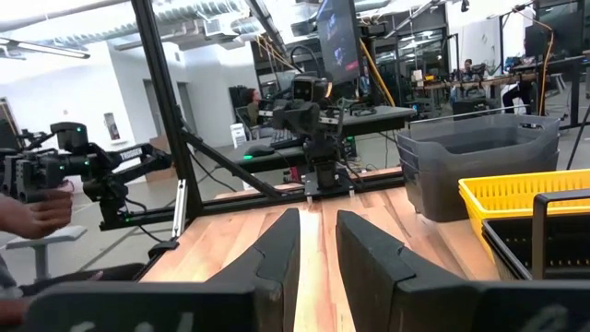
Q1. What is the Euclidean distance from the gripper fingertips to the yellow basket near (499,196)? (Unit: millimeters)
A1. About 388 millimeters

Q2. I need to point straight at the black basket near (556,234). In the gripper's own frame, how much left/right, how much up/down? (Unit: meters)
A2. 0.237 meters to the right, 0.102 meters down

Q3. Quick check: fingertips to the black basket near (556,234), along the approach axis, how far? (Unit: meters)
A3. About 0.144 meters

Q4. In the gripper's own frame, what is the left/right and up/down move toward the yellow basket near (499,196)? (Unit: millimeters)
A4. 262 millimeters to the right, 119 millimeters down

